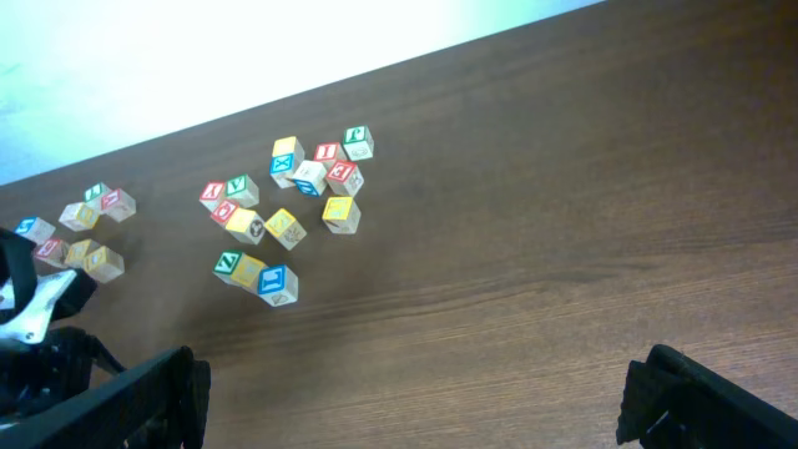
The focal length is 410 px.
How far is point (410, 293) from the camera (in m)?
0.405
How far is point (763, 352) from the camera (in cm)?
30.1
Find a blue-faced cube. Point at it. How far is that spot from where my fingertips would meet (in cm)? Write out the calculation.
Where the fingertips would meet: pixel (394, 372), depth: about 9.5 cm
Blue-faced cube: pixel (278, 286), depth: about 41.5 cm
Forward = object depth - fingertip depth = 41.5 - 9.5 = 32.0 cm
Right of the fingertips: about -12.0 cm
Down from the fingertips: about 3.0 cm
Distance = sqrt(forward^2 + right^2 + down^2) = sqrt(32.0^2 + (-12.0)^2 + 3.0^2) = 34.3 cm
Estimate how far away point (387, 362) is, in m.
0.372
